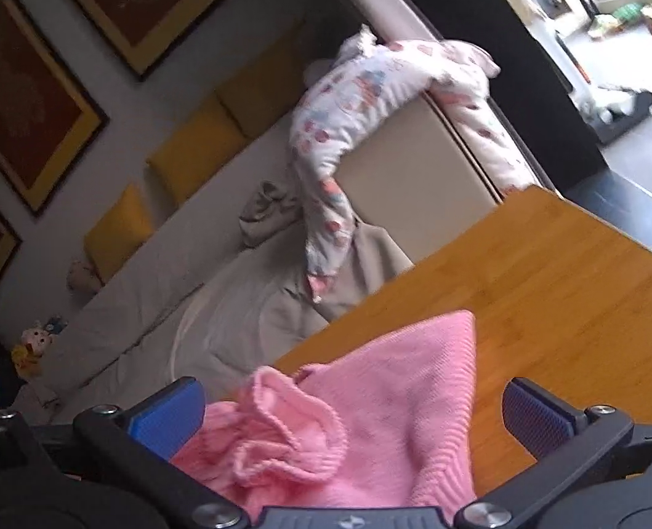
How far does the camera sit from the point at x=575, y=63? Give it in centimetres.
137.8 cm.
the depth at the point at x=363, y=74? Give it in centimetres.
74.2 cm.
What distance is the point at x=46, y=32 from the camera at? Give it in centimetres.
158.8 cm.
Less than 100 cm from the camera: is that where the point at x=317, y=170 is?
Yes.
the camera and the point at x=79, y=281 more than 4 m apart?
No.
